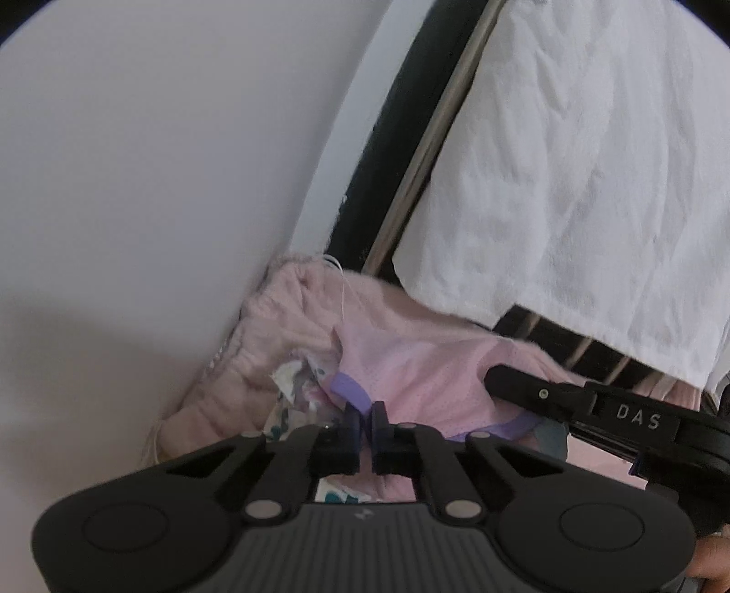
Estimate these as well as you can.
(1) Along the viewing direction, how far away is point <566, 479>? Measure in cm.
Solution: ~6.4 cm
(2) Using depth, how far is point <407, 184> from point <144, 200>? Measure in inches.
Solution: ~13.0 in
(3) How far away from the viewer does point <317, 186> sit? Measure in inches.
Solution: ~19.9 in
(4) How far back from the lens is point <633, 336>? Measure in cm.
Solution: ~42.3 cm
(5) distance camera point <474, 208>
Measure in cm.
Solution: ~33.5 cm
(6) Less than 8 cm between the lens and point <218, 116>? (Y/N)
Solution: N
